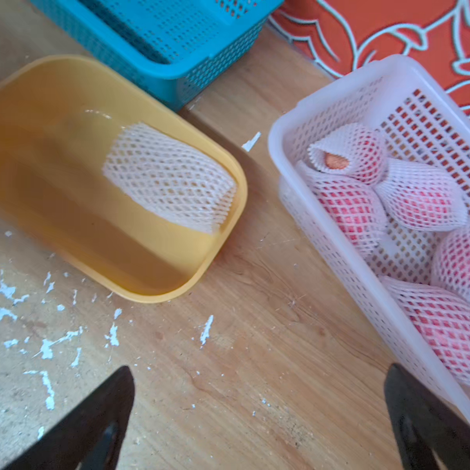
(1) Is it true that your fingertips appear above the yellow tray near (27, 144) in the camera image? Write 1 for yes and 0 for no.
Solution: 0.
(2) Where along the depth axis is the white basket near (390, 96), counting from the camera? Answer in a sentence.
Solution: It's 0.377 meters away.
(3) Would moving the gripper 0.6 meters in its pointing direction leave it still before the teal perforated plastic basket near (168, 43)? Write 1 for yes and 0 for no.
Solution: 0
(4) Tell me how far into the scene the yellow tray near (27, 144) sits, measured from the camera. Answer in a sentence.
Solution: The camera is 0.289 meters from the yellow tray near (27, 144).
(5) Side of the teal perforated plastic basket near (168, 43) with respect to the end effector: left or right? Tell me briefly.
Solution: Left, that's it.
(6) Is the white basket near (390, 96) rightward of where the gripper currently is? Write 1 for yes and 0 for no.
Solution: 1
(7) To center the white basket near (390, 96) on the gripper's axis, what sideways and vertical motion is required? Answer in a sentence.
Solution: The in-plane displacement from the gripper axis to the white basket near (390, 96) amounts to 0.182 meters to the right and 0.078 meters up.
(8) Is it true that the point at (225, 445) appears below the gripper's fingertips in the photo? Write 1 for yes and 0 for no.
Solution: 1.
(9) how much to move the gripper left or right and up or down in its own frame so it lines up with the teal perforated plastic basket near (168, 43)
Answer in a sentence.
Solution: To center the teal perforated plastic basket near (168, 43) on the tool axis, the gripper moves 0.138 meters to the left and 0.142 meters up.
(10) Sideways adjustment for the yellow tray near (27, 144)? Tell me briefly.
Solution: Approximately 0.259 meters to the left.
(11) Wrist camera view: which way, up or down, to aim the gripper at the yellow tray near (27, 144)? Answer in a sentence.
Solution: Shift up, then it points at the yellow tray near (27, 144).
